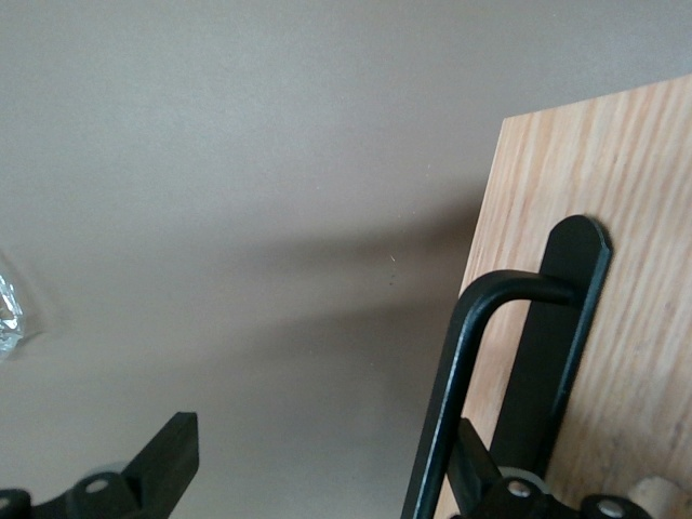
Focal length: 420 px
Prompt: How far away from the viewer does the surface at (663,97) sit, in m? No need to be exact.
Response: 0.13 m

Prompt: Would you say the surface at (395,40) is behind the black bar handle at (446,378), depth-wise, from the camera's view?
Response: yes

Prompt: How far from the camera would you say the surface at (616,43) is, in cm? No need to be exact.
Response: 36 cm

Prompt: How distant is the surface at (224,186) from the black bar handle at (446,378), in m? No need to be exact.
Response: 0.28 m

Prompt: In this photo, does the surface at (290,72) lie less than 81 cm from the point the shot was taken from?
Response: yes

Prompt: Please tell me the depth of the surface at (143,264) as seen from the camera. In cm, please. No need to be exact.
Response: 36 cm

